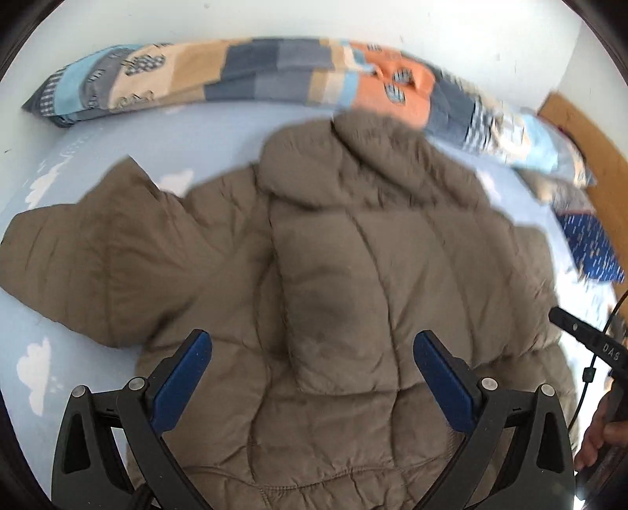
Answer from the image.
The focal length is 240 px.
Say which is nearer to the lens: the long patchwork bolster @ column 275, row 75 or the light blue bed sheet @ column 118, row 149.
the light blue bed sheet
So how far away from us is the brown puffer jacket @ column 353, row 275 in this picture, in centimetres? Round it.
15 centimetres
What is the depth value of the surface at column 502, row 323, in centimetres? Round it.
16 centimetres
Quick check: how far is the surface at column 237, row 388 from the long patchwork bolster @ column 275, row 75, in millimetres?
503 millimetres
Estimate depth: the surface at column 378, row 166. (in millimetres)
231 millimetres
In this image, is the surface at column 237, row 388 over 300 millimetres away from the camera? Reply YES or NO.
NO
